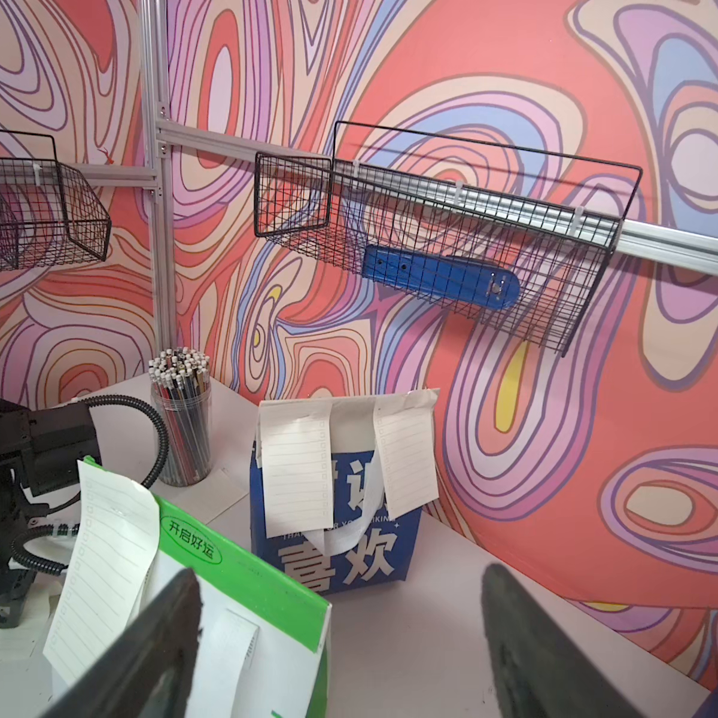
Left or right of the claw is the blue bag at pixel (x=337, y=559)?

Looks like left.

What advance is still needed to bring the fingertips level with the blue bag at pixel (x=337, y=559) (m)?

Around 0.262 metres to go.

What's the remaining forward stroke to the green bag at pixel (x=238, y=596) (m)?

It's 0.098 metres.

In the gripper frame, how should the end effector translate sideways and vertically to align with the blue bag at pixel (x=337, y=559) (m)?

Aligning the claw with the blue bag at pixel (x=337, y=559) in the tool frame takes 0.013 metres to the left and 0.321 metres down.

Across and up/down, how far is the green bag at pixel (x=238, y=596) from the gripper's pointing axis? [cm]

The sideways and vertical offset from the gripper's axis to the green bag at pixel (x=238, y=596) is 6.7 centimetres to the left and 14.5 centimetres down.

